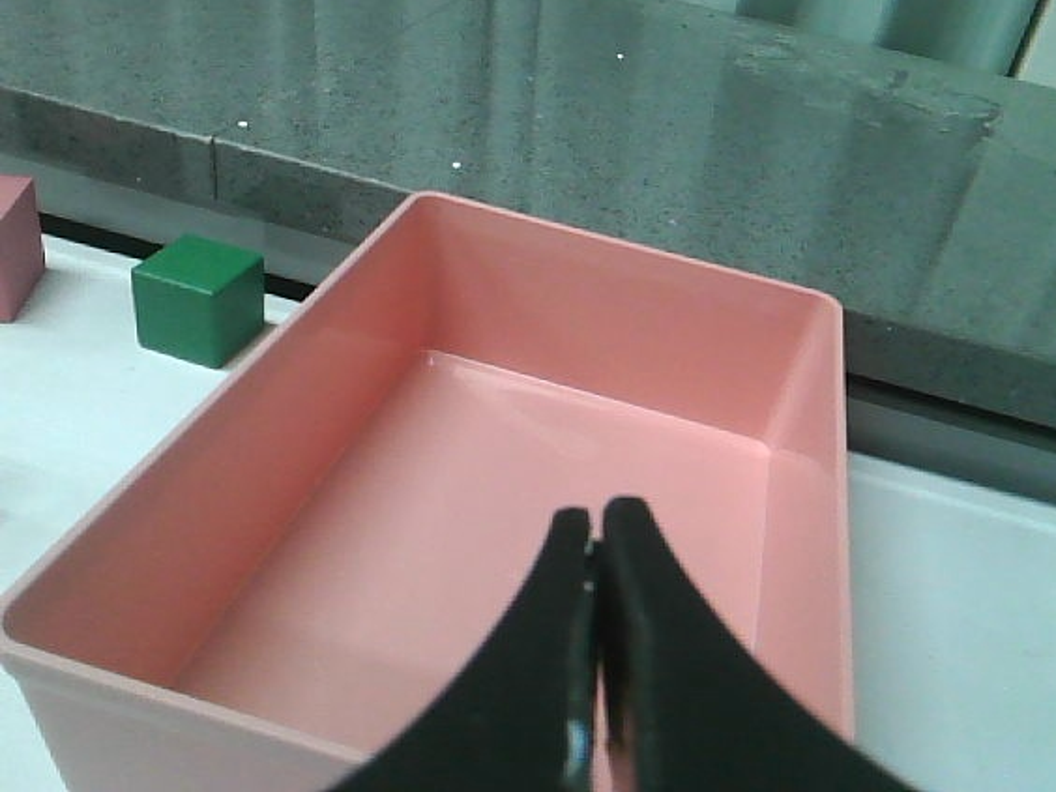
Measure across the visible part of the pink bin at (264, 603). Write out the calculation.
Physical size: about 26.9 cm
Edges: (102, 502), (843, 475)
Apparent size = sqrt((843 - 102)^2 + (502 - 475)^2) = 741 px
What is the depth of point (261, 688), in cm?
35.3
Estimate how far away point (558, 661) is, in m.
0.078
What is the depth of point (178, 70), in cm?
60.2
